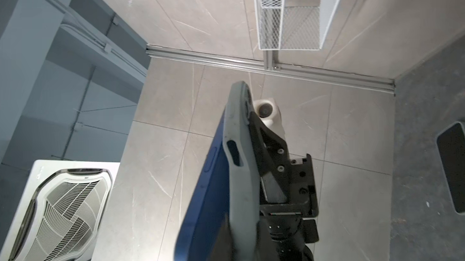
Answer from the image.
### Compared with the jaws, is the blue phone at [205, 214] on the left or the right?
With the gripper as reference, the blue phone at [205, 214] sits to the left.

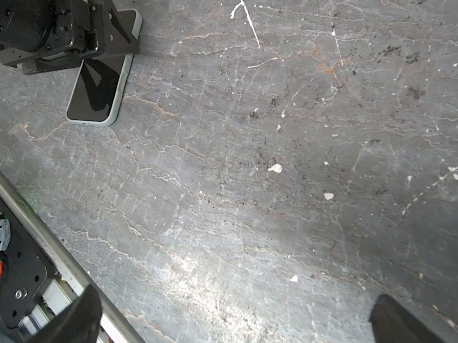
### Compared with the jaws, is the phone at [98, 85] on the left or the right?
With the gripper as reference, the phone at [98, 85] sits to the left.

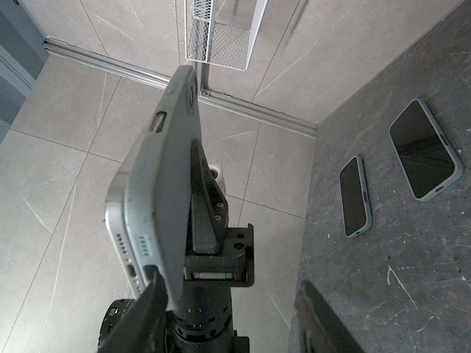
### Compared with the jaws, is the case at [164, 151] on the left or the right?
With the gripper as reference, the case at [164, 151] sits to the left.

